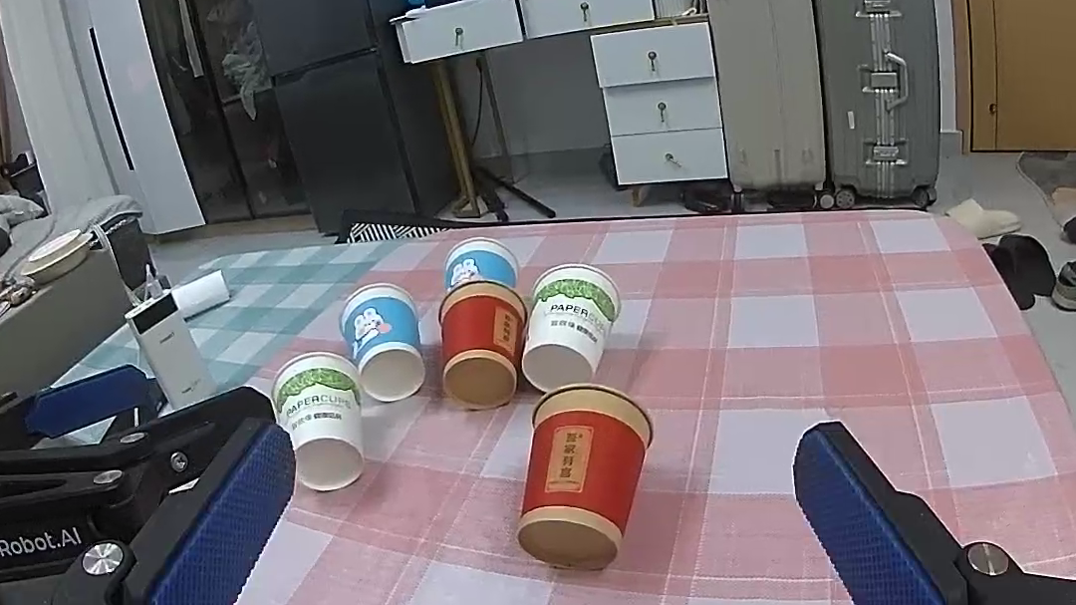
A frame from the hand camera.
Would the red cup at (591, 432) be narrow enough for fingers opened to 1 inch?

No

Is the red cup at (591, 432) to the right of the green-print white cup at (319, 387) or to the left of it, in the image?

Right

